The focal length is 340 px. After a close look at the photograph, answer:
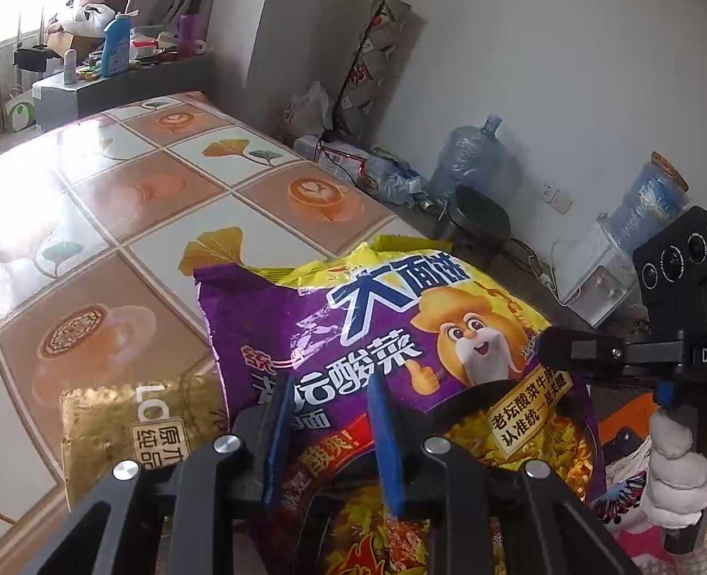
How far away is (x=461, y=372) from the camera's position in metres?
0.124

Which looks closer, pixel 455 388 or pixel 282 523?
pixel 282 523

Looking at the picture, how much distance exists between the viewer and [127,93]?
670 mm

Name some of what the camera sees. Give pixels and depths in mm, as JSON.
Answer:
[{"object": "tiled counter", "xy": [55, 209], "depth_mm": 166}]

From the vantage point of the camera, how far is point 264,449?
0.074 metres

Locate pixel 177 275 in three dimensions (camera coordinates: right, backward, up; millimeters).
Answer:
(-97, -168, 8)

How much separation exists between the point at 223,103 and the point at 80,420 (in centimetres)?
134.5

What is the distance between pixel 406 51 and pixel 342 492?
163.3 cm

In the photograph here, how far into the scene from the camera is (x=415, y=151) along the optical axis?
151.1cm

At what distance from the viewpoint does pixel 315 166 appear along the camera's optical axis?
0.298 meters

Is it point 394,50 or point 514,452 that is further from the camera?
point 394,50

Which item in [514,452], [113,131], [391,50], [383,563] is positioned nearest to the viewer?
[383,563]

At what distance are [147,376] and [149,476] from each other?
0.079 meters

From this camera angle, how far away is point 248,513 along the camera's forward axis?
0.059 metres

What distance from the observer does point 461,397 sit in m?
0.119

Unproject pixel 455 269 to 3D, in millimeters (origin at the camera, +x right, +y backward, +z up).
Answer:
(57, -179, 10)

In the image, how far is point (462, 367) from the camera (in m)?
0.126

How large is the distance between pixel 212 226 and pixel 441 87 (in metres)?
1.460
